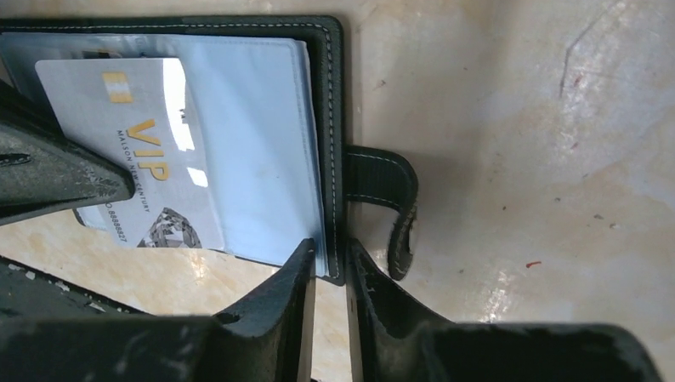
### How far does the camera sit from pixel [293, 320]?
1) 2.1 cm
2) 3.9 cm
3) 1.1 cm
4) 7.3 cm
4

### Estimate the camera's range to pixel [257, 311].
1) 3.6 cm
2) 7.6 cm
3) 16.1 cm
2

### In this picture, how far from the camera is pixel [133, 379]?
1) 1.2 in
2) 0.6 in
1

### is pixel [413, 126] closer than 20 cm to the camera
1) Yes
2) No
1

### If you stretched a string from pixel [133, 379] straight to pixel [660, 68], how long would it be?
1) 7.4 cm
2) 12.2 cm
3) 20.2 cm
2

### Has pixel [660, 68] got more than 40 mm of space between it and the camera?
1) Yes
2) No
1

